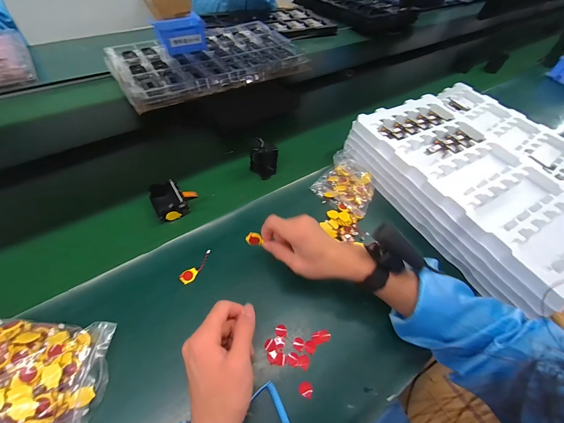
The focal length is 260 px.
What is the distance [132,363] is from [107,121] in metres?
0.875

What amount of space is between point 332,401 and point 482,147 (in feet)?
1.723

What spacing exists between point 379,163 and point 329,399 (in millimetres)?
400

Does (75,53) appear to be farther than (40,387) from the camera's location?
Yes

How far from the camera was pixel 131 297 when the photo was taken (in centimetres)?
36.0

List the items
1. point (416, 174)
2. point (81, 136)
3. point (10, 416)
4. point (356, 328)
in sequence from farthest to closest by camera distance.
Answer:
point (81, 136) > point (416, 174) > point (356, 328) > point (10, 416)

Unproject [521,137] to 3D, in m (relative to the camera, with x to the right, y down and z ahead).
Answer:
(0.592, -0.183, 0.639)

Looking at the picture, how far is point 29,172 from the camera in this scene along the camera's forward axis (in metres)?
0.575

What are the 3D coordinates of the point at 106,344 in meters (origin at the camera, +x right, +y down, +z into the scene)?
(-0.208, 0.158, 0.307)

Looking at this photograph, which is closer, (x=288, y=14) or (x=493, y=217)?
(x=493, y=217)

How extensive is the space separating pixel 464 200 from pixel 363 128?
223 mm

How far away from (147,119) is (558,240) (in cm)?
87.7

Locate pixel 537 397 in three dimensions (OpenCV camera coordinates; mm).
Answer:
(291, 212, 294)

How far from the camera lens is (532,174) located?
474 millimetres

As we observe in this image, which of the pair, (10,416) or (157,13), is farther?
(157,13)

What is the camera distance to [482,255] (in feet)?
1.290

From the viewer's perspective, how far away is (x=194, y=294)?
1.255 feet

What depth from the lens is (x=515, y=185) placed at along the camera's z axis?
46.4 centimetres

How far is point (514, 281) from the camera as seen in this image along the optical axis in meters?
0.365

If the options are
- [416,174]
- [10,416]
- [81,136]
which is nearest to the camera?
[10,416]

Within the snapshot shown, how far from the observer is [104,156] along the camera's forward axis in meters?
0.676

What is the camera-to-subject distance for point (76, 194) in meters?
0.638

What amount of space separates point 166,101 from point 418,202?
598mm
